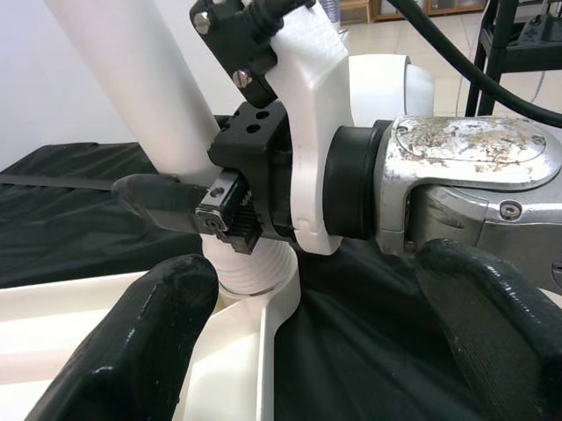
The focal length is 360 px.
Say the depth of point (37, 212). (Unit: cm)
About 38.1 centimetres.
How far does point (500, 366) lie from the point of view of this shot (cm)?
About 6.7 centimetres.
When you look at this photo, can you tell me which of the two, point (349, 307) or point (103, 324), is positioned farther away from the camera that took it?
I'd go with point (349, 307).
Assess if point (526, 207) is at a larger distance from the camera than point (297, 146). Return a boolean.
False
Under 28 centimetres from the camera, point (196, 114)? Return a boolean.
True
